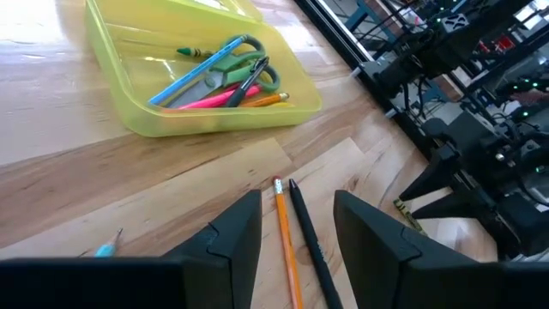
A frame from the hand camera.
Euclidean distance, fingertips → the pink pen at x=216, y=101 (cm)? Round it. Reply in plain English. The distance from the fingertips to the pink pen at x=216, y=101 is 18 cm.
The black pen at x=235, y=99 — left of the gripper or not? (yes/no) yes
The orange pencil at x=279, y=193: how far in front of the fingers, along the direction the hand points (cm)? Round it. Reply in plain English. Measured along the approach axis, the fingertips are short of the orange pencil at x=279, y=193 by 13 cm.
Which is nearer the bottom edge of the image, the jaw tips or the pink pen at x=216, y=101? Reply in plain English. The jaw tips are nearer the bottom of the image than the pink pen at x=216, y=101.
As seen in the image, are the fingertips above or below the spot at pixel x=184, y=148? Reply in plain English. In the image, the fingertips are below the spot at pixel x=184, y=148.
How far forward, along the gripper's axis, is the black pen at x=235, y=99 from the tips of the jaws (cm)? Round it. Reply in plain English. The approach depth from the fingertips to the black pen at x=235, y=99 is about 18 cm.
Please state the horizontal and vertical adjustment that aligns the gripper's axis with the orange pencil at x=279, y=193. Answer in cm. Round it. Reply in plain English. The sideways and vertical offset from the gripper's axis to the orange pencil at x=279, y=193 is 1 cm to the left and 6 cm down.
